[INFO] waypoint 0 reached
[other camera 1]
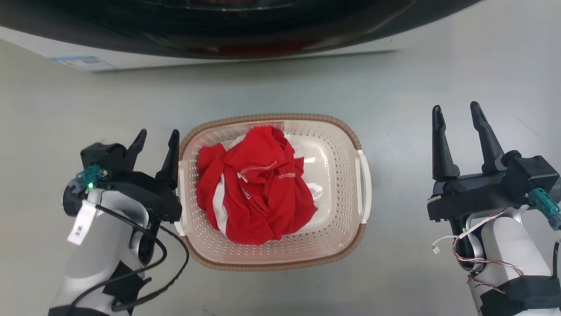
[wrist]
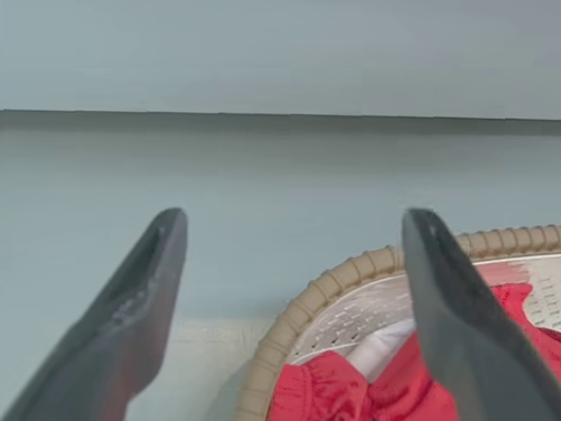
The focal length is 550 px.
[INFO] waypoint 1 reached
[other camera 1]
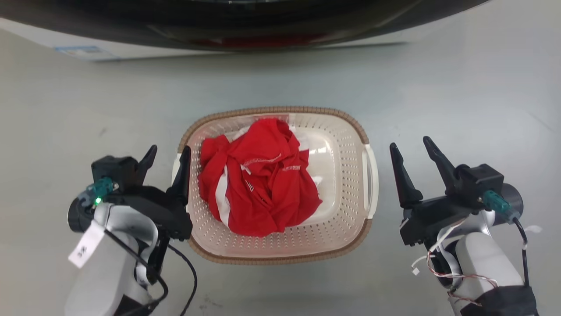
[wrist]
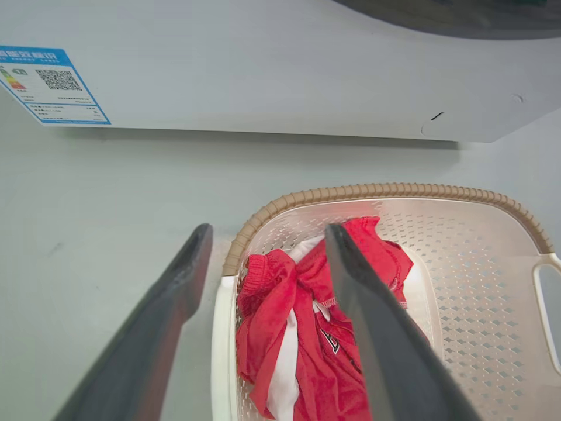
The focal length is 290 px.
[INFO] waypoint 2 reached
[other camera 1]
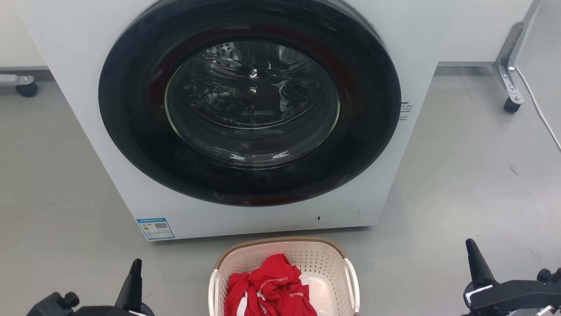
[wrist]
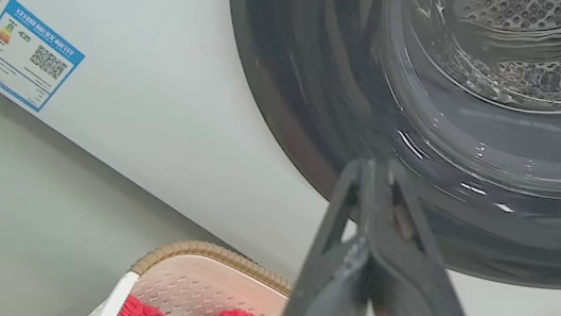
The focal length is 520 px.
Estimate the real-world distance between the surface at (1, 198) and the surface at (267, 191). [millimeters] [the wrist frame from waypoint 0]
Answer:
approximately 153 millimeters
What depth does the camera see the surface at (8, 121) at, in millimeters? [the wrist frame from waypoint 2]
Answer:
approximately 533 millimeters
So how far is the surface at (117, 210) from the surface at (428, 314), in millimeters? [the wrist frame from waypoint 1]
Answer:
approximately 372 millimeters
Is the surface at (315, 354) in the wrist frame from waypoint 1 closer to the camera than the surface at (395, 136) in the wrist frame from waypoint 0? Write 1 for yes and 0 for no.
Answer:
1
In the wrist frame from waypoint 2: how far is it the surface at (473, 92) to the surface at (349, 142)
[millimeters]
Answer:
approximately 113 millimeters
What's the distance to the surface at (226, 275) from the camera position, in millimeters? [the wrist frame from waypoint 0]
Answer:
approximately 320 millimeters
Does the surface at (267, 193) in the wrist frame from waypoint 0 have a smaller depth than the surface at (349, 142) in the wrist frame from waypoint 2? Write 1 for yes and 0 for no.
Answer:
1
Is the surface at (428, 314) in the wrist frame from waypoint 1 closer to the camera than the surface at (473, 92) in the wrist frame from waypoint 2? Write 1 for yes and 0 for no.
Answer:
1
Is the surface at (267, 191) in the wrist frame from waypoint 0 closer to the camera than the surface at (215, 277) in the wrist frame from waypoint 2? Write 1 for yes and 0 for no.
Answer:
1
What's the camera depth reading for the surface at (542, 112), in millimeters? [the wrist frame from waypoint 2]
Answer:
approximately 420 millimeters
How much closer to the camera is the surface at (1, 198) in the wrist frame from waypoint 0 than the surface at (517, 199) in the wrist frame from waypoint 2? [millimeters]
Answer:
130 millimeters
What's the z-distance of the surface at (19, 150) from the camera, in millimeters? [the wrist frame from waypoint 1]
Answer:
approximately 284 millimeters
